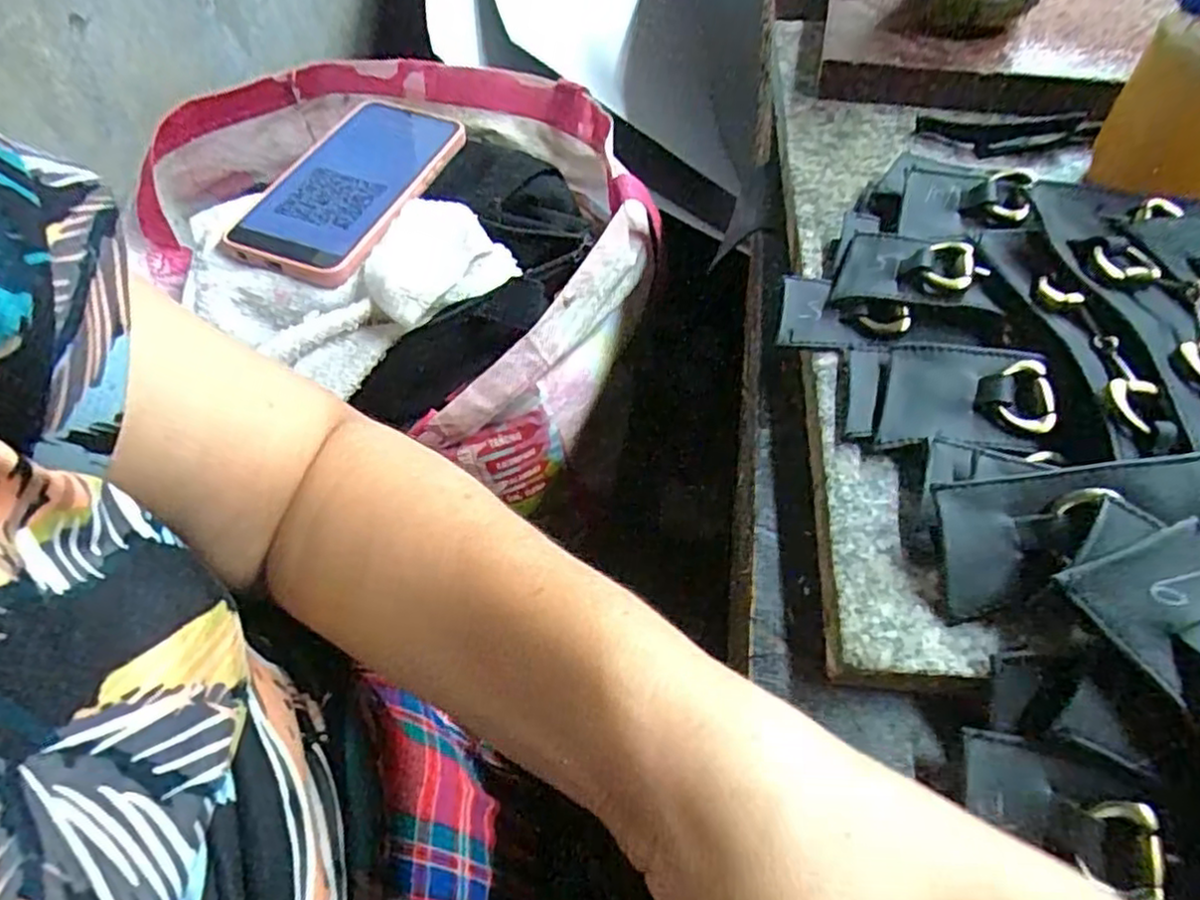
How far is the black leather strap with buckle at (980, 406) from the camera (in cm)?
24.1
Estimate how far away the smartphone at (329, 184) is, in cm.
43.4
